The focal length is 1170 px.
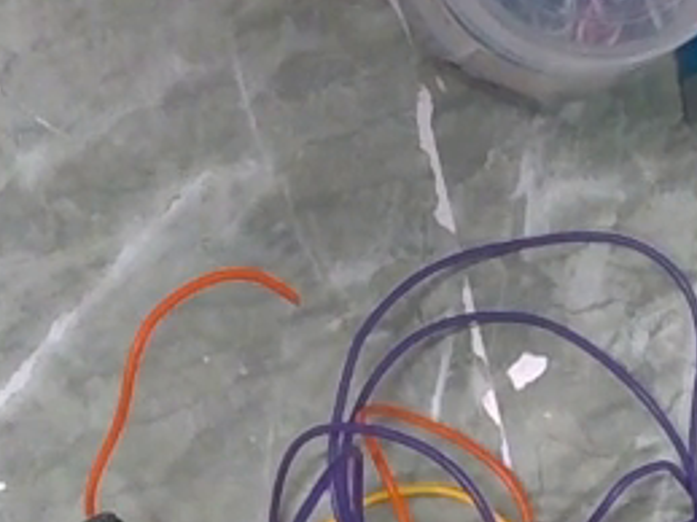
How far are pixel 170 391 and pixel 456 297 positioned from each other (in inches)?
2.51

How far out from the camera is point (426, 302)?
0.25 metres

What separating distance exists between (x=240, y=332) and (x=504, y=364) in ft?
0.19

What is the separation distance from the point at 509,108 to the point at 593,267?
38 millimetres

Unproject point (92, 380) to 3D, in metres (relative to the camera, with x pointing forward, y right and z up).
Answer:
(0.243, -0.053, -0.025)

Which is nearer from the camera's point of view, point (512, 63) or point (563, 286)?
point (512, 63)

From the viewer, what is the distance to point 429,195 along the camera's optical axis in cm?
25.0

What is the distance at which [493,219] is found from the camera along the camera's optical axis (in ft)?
0.82

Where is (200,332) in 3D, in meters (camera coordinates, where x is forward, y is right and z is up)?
(0.246, -0.031, -0.015)

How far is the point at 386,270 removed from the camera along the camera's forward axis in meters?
0.25

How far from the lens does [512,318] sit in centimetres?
24.9

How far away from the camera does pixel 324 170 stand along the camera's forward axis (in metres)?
0.25

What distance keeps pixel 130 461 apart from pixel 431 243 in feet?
0.26

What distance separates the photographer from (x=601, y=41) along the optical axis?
0.663 ft

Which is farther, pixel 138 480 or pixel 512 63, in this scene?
pixel 138 480

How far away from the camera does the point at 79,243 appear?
0.24 m

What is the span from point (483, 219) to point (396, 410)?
4.5cm

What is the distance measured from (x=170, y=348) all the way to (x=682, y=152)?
11.8cm

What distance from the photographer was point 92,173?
0.803 feet

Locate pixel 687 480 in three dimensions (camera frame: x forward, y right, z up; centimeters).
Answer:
(25.2, 7.5, -4.8)

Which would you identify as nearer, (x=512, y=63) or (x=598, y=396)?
(x=512, y=63)
